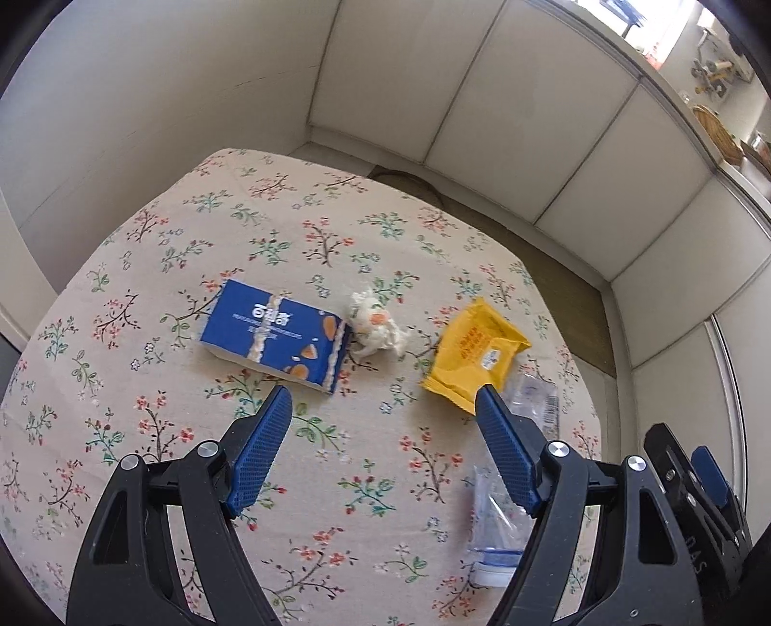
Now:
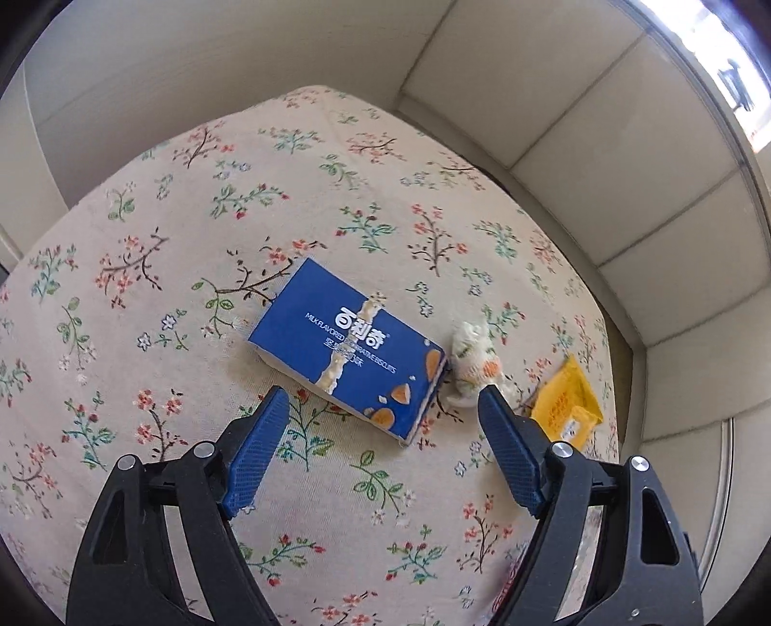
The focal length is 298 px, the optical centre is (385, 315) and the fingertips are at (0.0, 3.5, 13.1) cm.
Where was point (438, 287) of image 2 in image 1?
[331, 275]
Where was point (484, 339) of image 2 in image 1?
[369, 299]
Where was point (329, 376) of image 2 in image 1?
[255, 350]
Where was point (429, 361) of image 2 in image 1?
[326, 325]
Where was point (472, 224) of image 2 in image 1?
[358, 220]
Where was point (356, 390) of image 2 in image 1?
[275, 356]
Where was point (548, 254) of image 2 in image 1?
[440, 223]
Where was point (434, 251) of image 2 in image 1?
[325, 250]
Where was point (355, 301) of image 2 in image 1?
[264, 298]
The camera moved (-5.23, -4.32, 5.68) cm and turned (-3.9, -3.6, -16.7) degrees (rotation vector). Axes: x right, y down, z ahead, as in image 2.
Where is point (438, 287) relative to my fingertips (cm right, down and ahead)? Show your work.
Same point in image 1: (331, 275)
Lens distortion: small
With the camera's turn undone = (331, 275) rotated by (3.9, 3.6, 16.7) degrees = (366, 244)
Parallax in x = 366 - 438 = -72 px
Pixels from centre = 366 - 385 = -19 px
Depth = (focal length * move right - pixels from centre * move ahead) / parallax = (298 * (-5.23) - (-19) * 5.68) / (-72) = (-1558.54 - (-107.92)) / (-72) = -1450.62 / (-72) = 20.1 cm
Right of the camera = (x - centre x) * depth / focal length = (438 - 385) * 20.1 / 298 = 3.6 cm
Down from the camera = (y - centre y) * depth / focal length = (287 - 315) * 20.1 / 298 = -1.9 cm
From the fingertips = (right, down, depth) - fingertips = (3.6, -1.9, 20.1) - (0.0, 3.5, 13.1) = (3.6, -5.4, 7.0) cm
If I closed now, would that point be between the fingertips? no
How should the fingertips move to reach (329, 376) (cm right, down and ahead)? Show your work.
Same point in image 1: (255, 350)
Lens distortion: small
With the camera's turn undone = (255, 350) rotated by (3.9, 3.6, 16.7) degrees = (275, 294)
Parallax in y = 294 - 376 = -82 px
Pixels from centre = 294 - 315 = -21 px
Depth = (focal length * move down - pixels from centre * move ahead) / parallax = (298 * (-4.32) - (-21) * 5.68) / (-82) = (-1287.36 - (-119.28)) / (-82) = -1168.08 / (-82) = 14.2 cm
Right of the camera = (x - centre x) * depth / focal length = (329 - 385) * 14.2 / 298 = -2.7 cm
Down from the camera = (y - centre y) * depth / focal length = (376 - 315) * 14.2 / 298 = 2.9 cm
From the fingertips = (right, down, depth) - fingertips = (-2.7, 2.9, 14.2) - (0.0, 3.5, 13.1) = (-2.7, -0.6, 1.1) cm
If I closed now, would that point be between the fingertips? maybe
